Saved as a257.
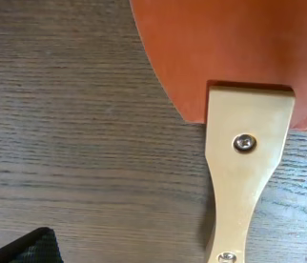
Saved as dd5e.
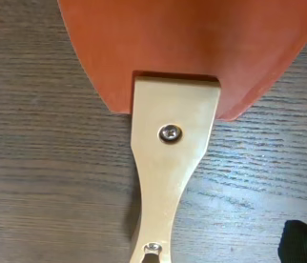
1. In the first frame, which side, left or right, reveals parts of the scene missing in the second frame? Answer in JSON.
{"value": "left"}
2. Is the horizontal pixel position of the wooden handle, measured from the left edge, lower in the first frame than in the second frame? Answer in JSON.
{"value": "no"}
